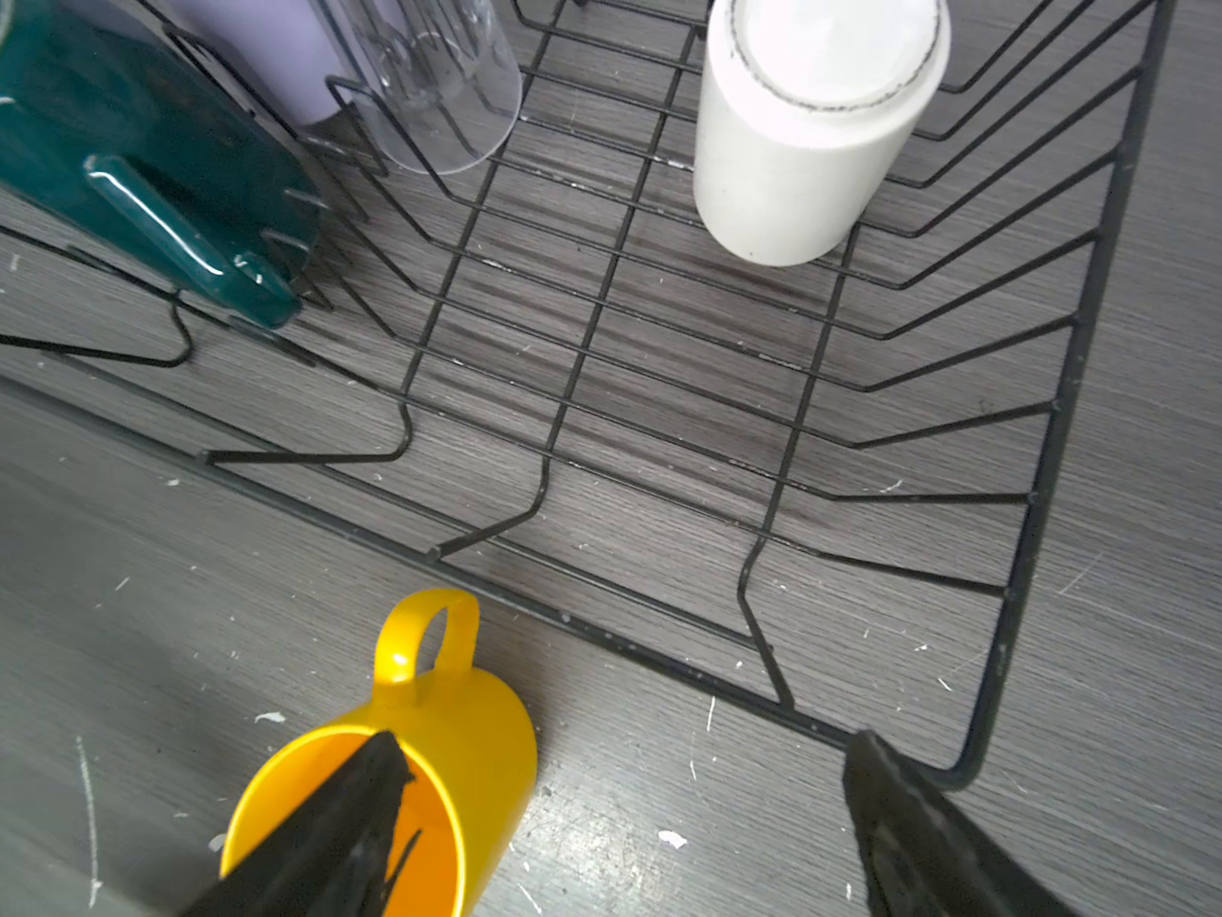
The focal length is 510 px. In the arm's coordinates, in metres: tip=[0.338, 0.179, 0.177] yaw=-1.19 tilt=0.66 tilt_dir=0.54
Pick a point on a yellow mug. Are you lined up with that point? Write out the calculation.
Yellow mug: pixel (457, 720)
Spot straight below the gripper: (661, 635)
Error right in the image ≈ -0.073 m
Error up in the image ≈ -0.021 m
Image right, in the arm's axes = (cos(yaw), sin(yaw)) = (cos(-1.19), sin(-1.19)) = (0.372, -0.928)
Image up, in the arm's axes = (-sin(yaw), cos(yaw)) = (0.928, 0.372)
Move = error right × image right + error up × image up = -0.073 × (0.372, -0.928) + (-0.021) × (0.928, 0.372) = (-0.047, 0.060) m
Goal = tip + move = (0.338, 0.179) + (-0.047, 0.060) = (0.291, 0.239) m
Distance to move = √((-0.047)² + 0.060²) = 0.076 m
Lined up (within 0.02 m)? 0.076 ≥ 0.02, so no
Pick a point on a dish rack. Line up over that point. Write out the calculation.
Dish rack: pixel (534, 358)
Spot straight below the gripper: (661, 635)
Error right in the image ≈ -0.066 m
Error up in the image ≈ 0.134 m
Image right, in the arm's axes = (cos(yaw), sin(yaw)) = (cos(-1.19), sin(-1.19)) = (0.372, -0.928)
Image up, in the arm's axes = (-sin(yaw), cos(yaw)) = (0.928, 0.372)
Move = error right × image right + error up × image up = -0.066 × (0.372, -0.928) + 0.134 × (0.928, 0.372) = (0.100, 0.111) m
Goal = tip + move = (0.338, 0.179) + (0.100, 0.111) = (0.438, 0.290) m
Distance to move = √(0.100² + 0.111²) = 0.149 m
Already lined up (within 0.02 m)? 0.149 ≥ 0.02, so no
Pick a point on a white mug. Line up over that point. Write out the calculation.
White mug: pixel (824, 74)
Spot straight below the gripper: (661, 635)
Error right in the image ≈ 0.063 m
Error up in the image ≈ 0.182 m
Image right, in the arm's axes = (cos(yaw), sin(yaw)) = (cos(-1.19), sin(-1.19)) = (0.372, -0.928)
Image up, in the arm's axes = (-sin(yaw), cos(yaw)) = (0.928, 0.372)
Move = error right × image right + error up × image up = 0.063 × (0.372, -0.928) + 0.182 × (0.928, 0.372) = (0.192, 0.009) m
Goal = tip + move = (0.338, 0.179) + (0.192, 0.009) = (0.530, 0.188) m
Distance to move = √(0.192² + 0.009²) = 0.192 m
Already lined up (within 0.02 m)? 0.192 ≥ 0.02, so no
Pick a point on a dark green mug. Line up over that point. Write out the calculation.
Dark green mug: pixel (66, 103)
Spot straight below the gripper: (661, 635)
Error right in the image ≈ -0.188 m
Error up in the image ≈ 0.176 m
Image right, in the arm's axes = (cos(yaw), sin(yaw)) = (cos(-1.19), sin(-1.19)) = (0.372, -0.928)
Image up, in the arm's axes = (-sin(yaw), cos(yaw)) = (0.928, 0.372)
Move = error right × image right + error up × image up = -0.188 × (0.372, -0.928) + 0.176 × (0.928, 0.372) = (0.093, 0.240) m
Goal = tip + move = (0.338, 0.179) + (0.093, 0.240) = (0.431, 0.419) m
Distance to move = √(0.093² + 0.240²) = 0.257 m
Already lined up (within 0.02 m)? 0.257 ≥ 0.02, so no
